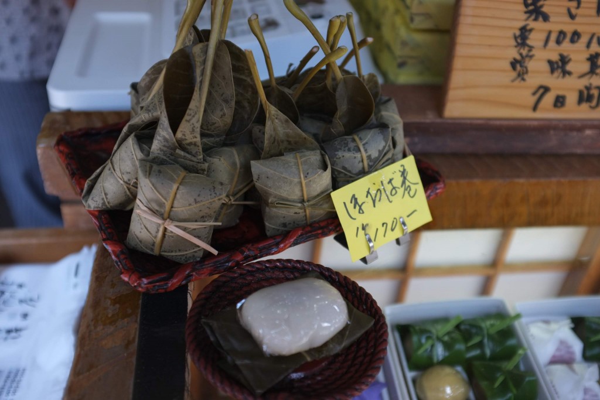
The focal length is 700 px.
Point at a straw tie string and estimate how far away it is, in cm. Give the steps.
Position in the image: (174, 228)
Endpoints: (135, 213), (218, 251)
Span in pixels = √((218 − 135)² + (251 − 213)²) = 91 px
Actual span ≈ 6.7 cm
Distance from the camera = focal length × actual span ÷ span in pixels = 700 × 6.7 ÷ 91 = 51.5 cm
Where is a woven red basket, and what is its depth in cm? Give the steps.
Position in the image: (225, 242)
Endpoints: (75, 185), (442, 191)
Span in pixels = √((442 − 75)² + (191 − 185)²) = 367 px
Actual span ≈ 29.6 cm
Distance from the camera = focal length × actual span ÷ span in pixels = 700 × 29.6 ÷ 367 = 56.5 cm
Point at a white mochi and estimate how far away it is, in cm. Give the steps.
Position in the image: (295, 316)
Endpoints: (242, 324), (346, 306)
Span in pixels = √((346 − 242)² + (324 − 306)²) = 106 px
Actual span ≈ 7.2 cm
Distance from the camera = focal length × actual span ÷ span in pixels = 700 × 7.2 ÷ 106 = 47.5 cm
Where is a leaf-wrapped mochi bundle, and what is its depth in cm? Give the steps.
Position in the image: (174, 211)
Endpoints: (164, 256), (182, 168)
Span in pixels = √((182 − 164)² + (256 − 168)²) = 90 px
Actual span ≈ 6.7 cm
Distance from the camera = focal length × actual span ÷ span in pixels = 700 × 6.7 ÷ 90 = 52.1 cm
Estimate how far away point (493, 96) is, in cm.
71.0
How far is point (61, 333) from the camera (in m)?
0.63
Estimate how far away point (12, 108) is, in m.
0.94
